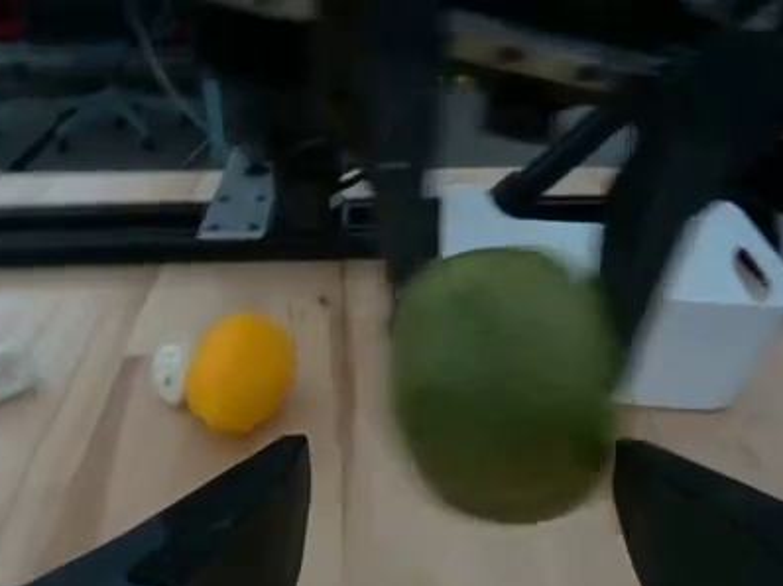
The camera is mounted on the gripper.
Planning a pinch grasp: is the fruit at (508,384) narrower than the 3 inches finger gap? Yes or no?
Yes.
